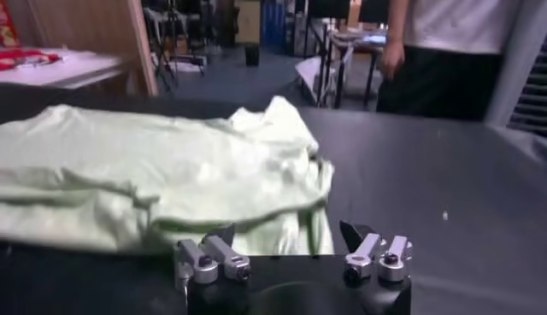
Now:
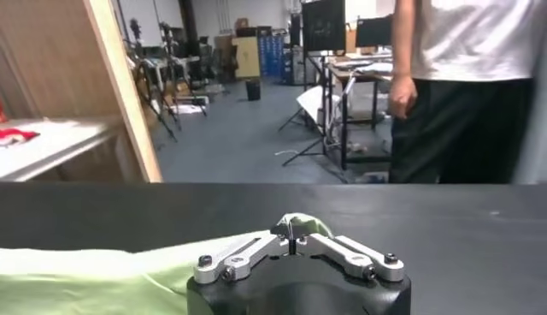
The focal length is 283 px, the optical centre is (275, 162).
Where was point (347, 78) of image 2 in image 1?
[346, 47]
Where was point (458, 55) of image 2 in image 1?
[444, 26]
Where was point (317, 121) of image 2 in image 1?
[313, 87]
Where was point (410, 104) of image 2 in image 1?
[398, 67]
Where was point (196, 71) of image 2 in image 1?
[195, 30]
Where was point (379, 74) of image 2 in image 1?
[376, 45]
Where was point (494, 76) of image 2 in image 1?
[471, 49]
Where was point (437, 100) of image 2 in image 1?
[421, 66]
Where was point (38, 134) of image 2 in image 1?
[60, 58]
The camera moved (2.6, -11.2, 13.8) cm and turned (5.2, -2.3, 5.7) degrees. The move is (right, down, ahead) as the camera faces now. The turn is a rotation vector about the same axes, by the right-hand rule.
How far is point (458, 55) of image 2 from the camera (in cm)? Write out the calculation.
In image 1: (444, 26)
Lens distortion: small
Without the rotation = (444, 26) rotated by (-5.2, 2.3, -5.7) degrees = (439, 37)
Disparity in x = 439 - 458 = -19 px
Pixels from centre = 439 - 275 = 164 px
Depth = (focal length · move right - pixels from centre · move ahead) / disparity = (283 · 2.6 - 164 · 13.8) / (-19) = (735.8 - 2263.2) / (-19) = -1527.4 / (-19) = 80.4 cm
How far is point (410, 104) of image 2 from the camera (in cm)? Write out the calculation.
In image 1: (398, 67)
Lens distortion: small
Without the rotation = (398, 67) rotated by (-5.2, 2.3, -5.7) degrees = (399, 81)
Disparity in y = 81 - 104 = -23 px
Pixels from centre = 81 - 162 = -81 px
Depth = (focal length · move down - pixels from centre · move ahead) / disparity = (283 · (-11.2) - (-81) · 13.8) / (-23) = (-3169.6 - (-1117.8)) / (-23) = -2051.8 / (-23) = 89.2 cm
